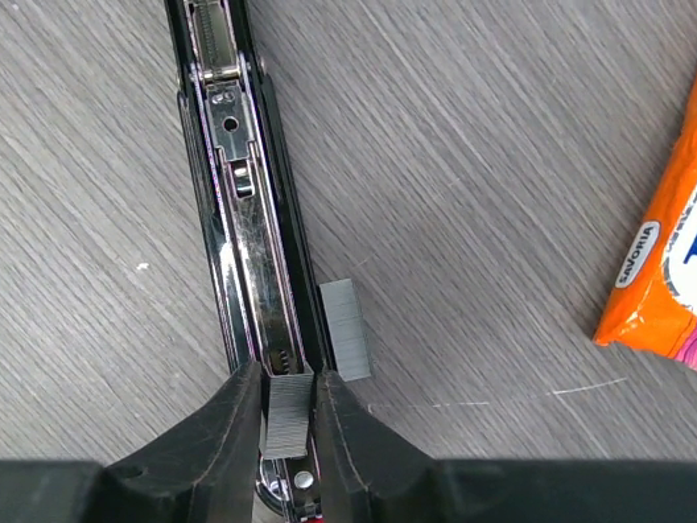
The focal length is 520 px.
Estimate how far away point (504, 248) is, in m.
0.183
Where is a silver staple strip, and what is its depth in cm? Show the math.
Location: (342, 311)
Edges: (336, 282), (357, 378)
Apparent size = sqrt((357 - 336)^2 + (378 - 282)^2) = 98 px
Actual size ≈ 3.5 cm
Depth = focal length * actual size / apparent size = 520 * 3.5 / 98 = 18.6 cm
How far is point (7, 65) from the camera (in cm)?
16.9
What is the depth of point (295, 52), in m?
0.173
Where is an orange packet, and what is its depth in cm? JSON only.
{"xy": [662, 300], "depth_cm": 16.2}
